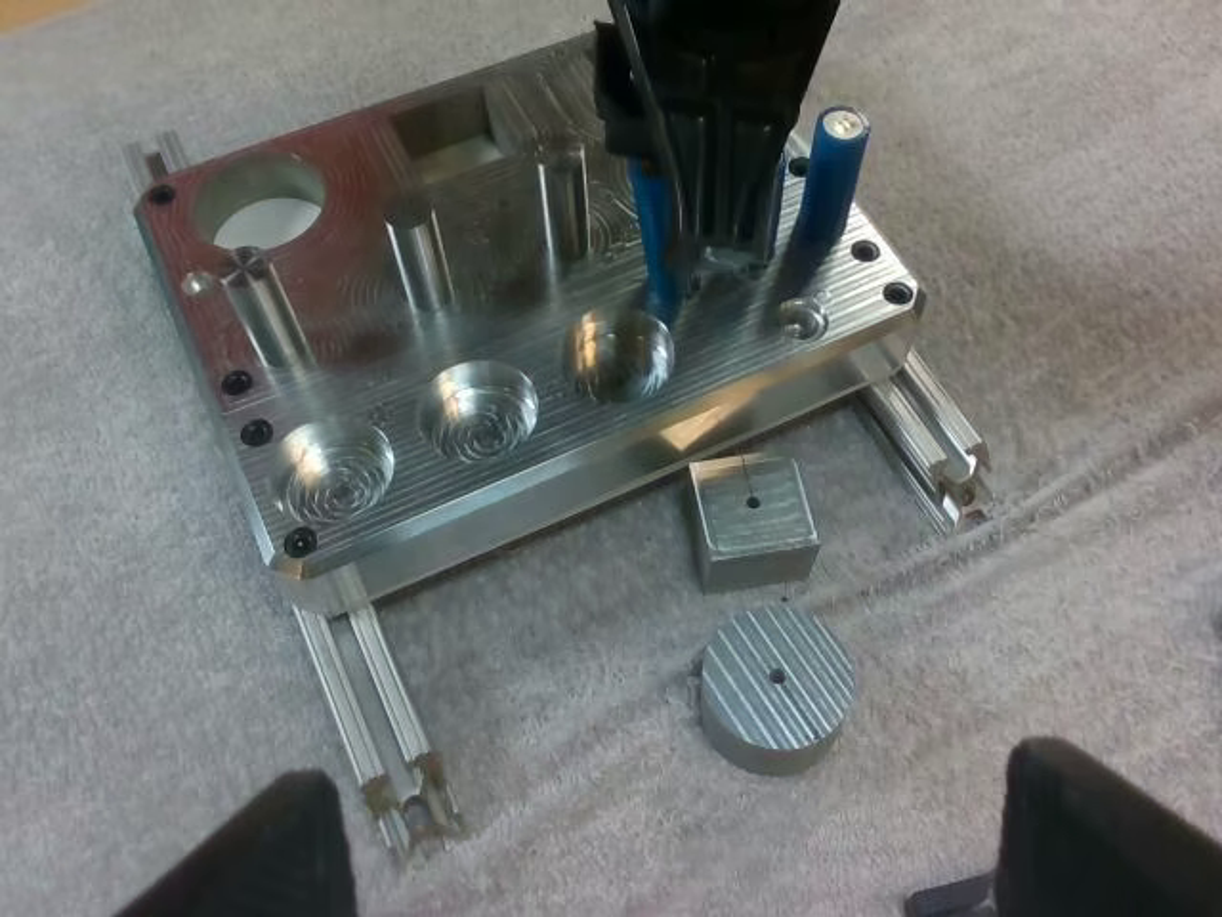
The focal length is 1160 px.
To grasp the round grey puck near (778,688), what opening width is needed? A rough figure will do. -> around 5 cm
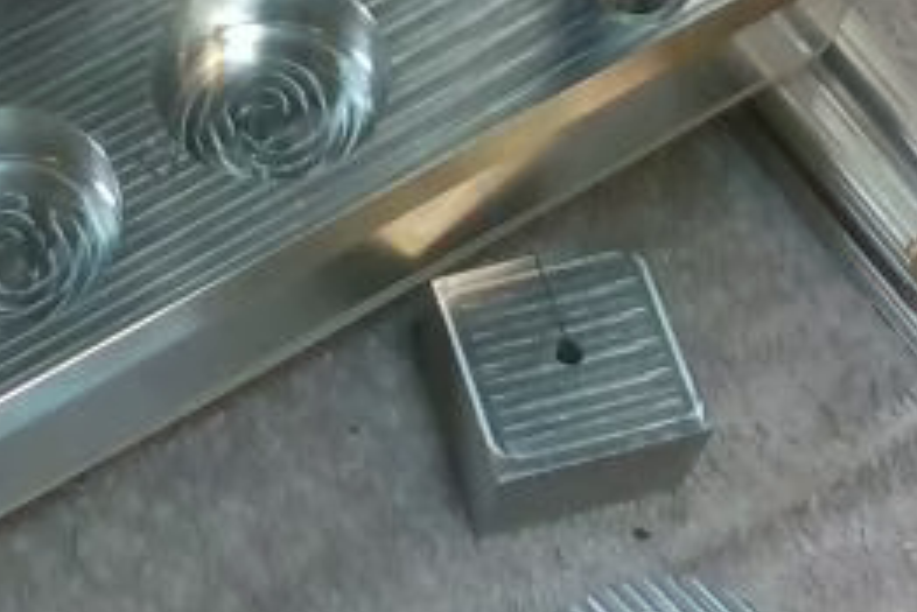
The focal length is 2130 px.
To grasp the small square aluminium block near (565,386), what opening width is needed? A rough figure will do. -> around 4 cm
